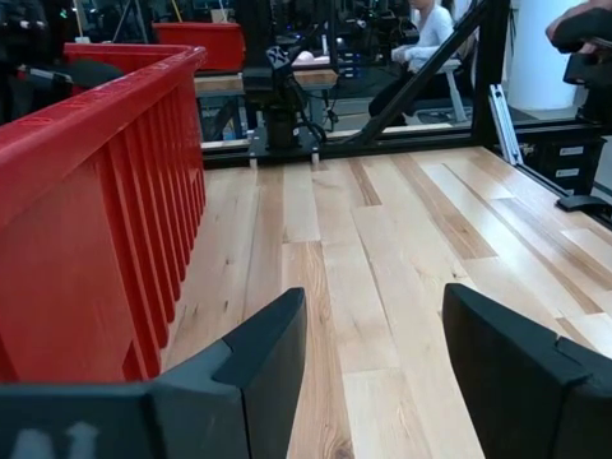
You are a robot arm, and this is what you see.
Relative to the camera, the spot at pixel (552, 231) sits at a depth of 44.7 cm.
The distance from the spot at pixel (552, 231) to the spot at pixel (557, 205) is 7.5 cm.
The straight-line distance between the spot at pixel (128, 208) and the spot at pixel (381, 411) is 19.7 cm.
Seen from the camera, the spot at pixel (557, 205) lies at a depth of 50.1 cm.
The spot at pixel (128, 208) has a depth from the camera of 23.7 cm.
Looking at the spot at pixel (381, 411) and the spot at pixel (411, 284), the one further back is the spot at pixel (411, 284).
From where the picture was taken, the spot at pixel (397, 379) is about 28.4 cm away.
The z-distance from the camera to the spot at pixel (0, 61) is 38.4 cm.
